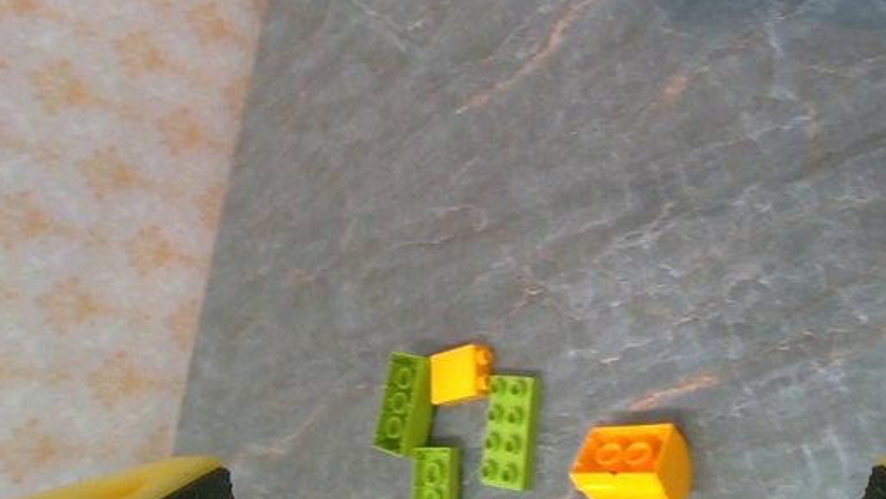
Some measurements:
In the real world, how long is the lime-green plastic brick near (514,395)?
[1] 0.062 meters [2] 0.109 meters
1
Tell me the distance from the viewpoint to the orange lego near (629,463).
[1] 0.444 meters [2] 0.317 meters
2
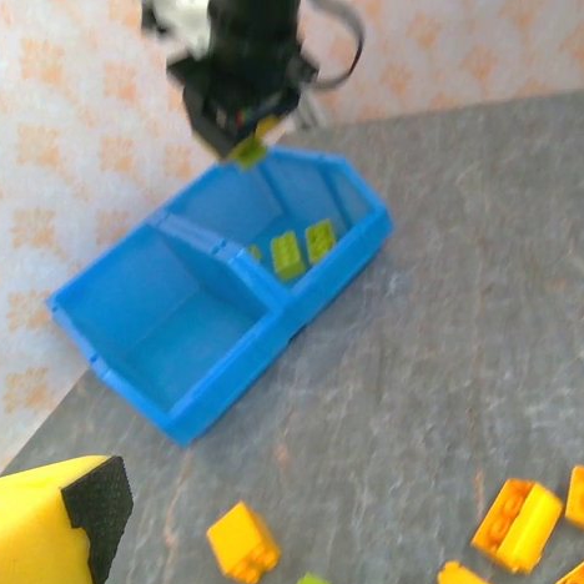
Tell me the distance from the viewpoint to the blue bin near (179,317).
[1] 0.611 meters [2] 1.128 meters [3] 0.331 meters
1
